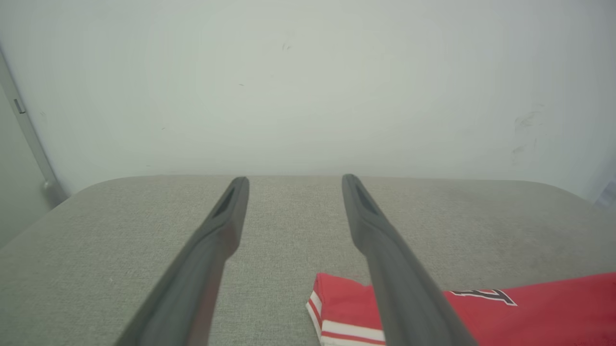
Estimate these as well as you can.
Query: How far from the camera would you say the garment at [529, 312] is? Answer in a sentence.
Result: The distance from the camera to the garment at [529, 312] is 24 centimetres.
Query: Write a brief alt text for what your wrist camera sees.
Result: Gripper fingers above striped cloth on a grey surface
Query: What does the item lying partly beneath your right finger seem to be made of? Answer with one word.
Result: Fabric
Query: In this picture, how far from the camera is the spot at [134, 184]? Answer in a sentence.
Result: The image puts the spot at [134, 184] at a depth of 47 centimetres.
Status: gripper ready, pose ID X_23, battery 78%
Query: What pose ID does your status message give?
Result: X_23
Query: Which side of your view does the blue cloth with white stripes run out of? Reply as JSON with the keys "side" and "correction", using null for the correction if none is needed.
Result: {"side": "right", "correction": "The cloth with white stripes is red, not blue."}
